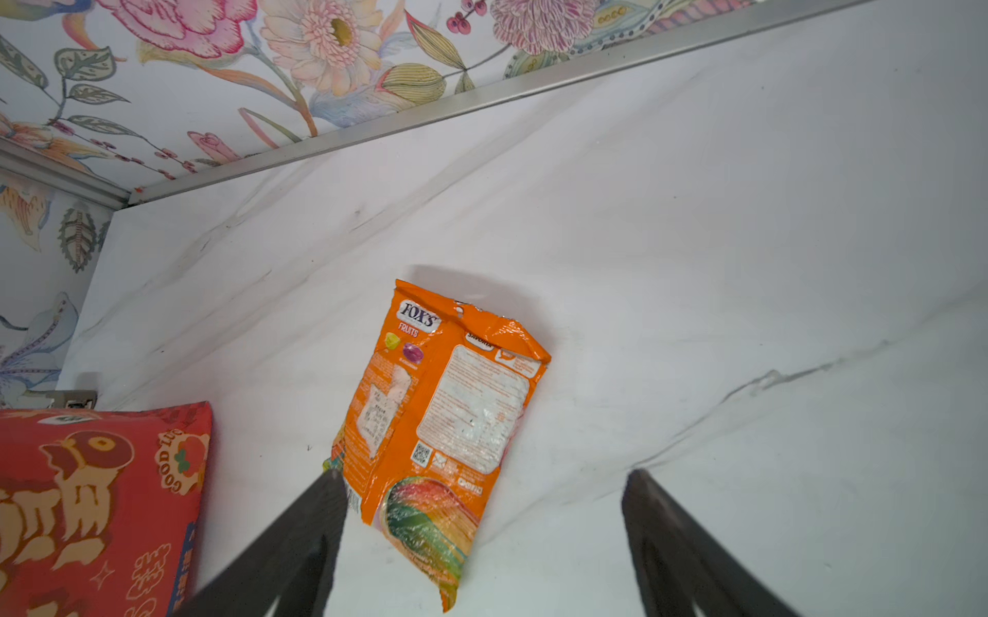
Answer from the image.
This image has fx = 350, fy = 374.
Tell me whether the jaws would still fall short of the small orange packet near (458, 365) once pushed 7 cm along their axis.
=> Yes
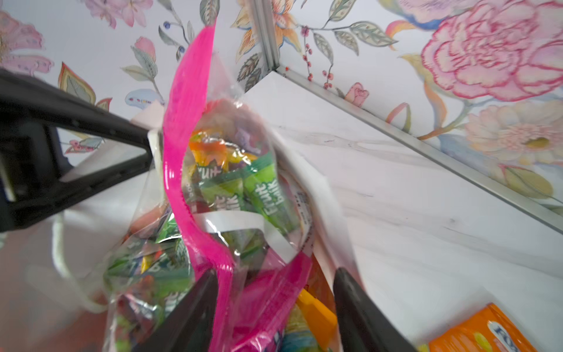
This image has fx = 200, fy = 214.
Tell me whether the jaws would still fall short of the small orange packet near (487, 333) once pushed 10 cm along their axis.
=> No
